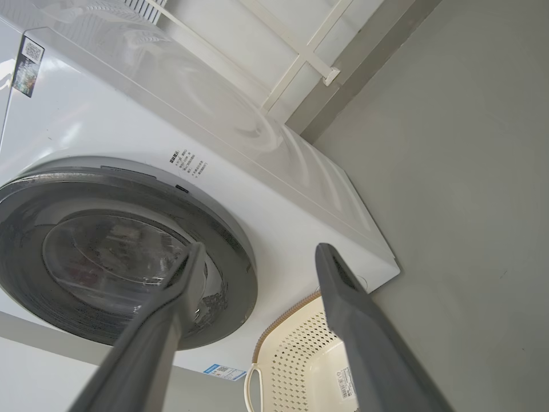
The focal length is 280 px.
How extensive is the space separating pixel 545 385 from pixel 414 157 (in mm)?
545

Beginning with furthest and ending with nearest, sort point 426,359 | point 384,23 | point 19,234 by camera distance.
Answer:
point 384,23, point 426,359, point 19,234

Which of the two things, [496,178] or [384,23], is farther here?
[384,23]

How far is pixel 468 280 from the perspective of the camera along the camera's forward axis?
501mm

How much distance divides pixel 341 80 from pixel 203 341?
1.096 metres

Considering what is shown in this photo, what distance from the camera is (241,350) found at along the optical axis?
0.705 meters

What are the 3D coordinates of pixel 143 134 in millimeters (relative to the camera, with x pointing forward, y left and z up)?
(371, 176, 97)

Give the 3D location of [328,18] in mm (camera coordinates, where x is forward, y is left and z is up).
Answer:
(1158, -208, 730)

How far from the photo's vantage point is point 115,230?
538 mm

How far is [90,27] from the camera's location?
40.8cm

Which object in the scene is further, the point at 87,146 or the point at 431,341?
the point at 431,341

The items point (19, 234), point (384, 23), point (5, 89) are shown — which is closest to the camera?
point (5, 89)

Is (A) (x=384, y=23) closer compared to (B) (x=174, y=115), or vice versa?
(B) (x=174, y=115)

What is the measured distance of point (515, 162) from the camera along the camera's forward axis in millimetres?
546

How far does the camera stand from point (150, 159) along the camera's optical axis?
1.282 ft

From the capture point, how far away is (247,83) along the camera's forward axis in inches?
52.94

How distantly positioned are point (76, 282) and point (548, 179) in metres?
0.900

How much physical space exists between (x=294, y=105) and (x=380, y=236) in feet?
3.143

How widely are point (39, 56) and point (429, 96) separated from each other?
0.897 meters

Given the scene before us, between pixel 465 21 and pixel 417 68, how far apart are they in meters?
0.165

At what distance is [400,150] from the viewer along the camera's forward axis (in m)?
0.823

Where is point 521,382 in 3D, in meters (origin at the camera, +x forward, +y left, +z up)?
(0.373, -0.338, -0.240)

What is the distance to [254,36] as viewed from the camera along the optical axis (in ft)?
4.092
